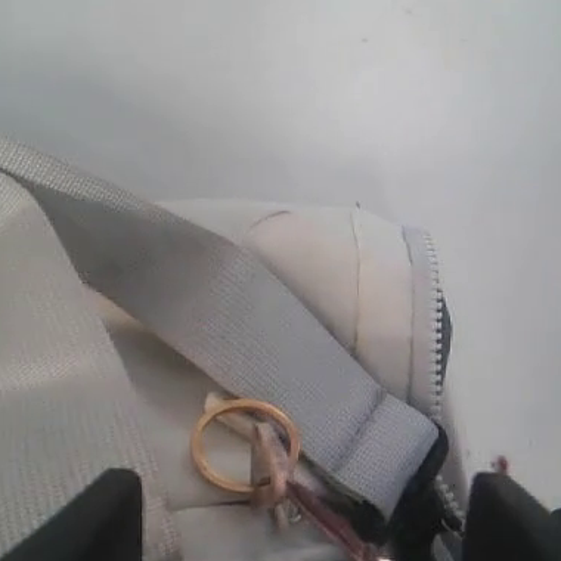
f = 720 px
Which image half, left or right, should the arm drop a lid in so it is on the other side from the part of the bag @ <39, 325>? Return JSON.
Answer: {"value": "right"}
If the bag @ <39, 325> swapped spots with whatever lies at the centre of the frame, would the centre item head left or right? Return JSON.
Answer: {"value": "left"}
